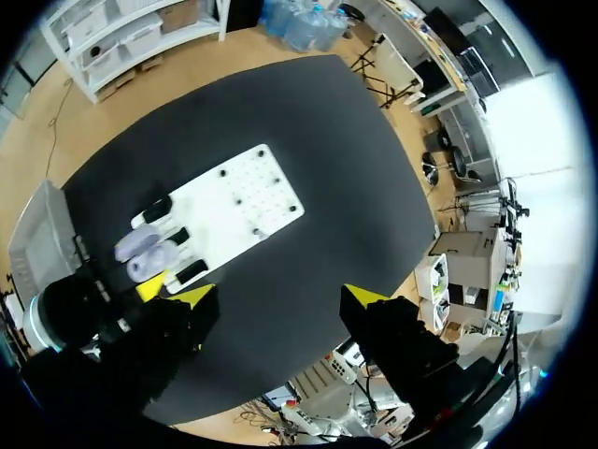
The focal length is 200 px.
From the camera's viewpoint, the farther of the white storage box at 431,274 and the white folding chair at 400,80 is the white storage box.
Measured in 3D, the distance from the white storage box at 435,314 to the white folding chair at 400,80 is 187 cm.
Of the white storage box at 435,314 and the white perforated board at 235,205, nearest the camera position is the white perforated board.
